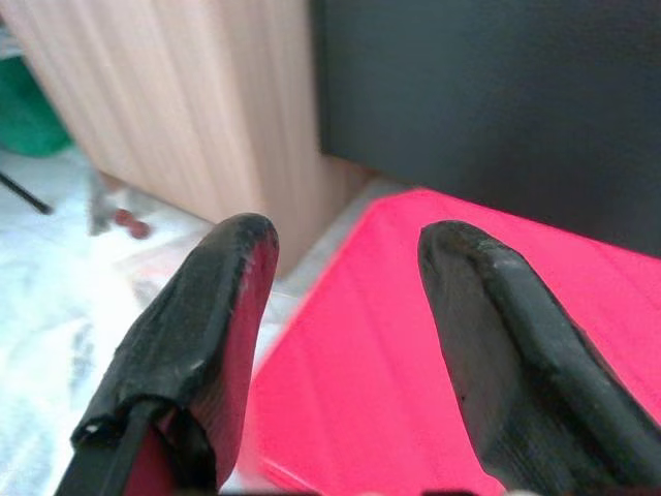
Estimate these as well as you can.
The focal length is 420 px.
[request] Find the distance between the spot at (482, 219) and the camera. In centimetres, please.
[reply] 33.8 cm
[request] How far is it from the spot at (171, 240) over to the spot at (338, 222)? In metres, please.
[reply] 0.367 m
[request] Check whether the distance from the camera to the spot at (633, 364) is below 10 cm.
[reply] No
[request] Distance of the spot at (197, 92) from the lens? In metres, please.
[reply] 0.584 m
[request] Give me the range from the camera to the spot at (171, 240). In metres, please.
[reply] 0.917 m
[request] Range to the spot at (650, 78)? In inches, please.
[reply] 17.0 in
